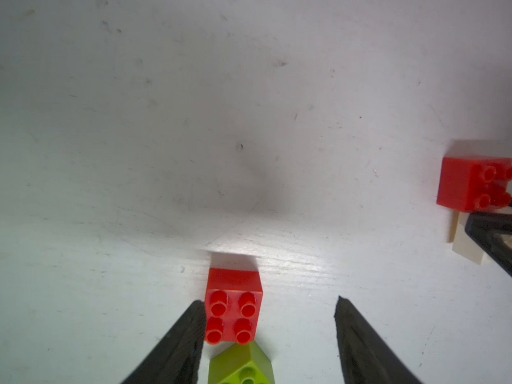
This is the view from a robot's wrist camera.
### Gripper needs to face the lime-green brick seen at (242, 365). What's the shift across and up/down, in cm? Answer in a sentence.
I'd say 1.8 cm to the left and 6.2 cm down.

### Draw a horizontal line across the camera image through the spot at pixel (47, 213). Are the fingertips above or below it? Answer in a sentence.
In the camera image, the fingertips are below the spot at pixel (47, 213).

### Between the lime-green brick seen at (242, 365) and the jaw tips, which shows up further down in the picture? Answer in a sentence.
In the picture, the lime-green brick seen at (242, 365) appears further down.

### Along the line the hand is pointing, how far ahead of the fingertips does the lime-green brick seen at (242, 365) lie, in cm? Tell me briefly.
Something like 0.9 cm.

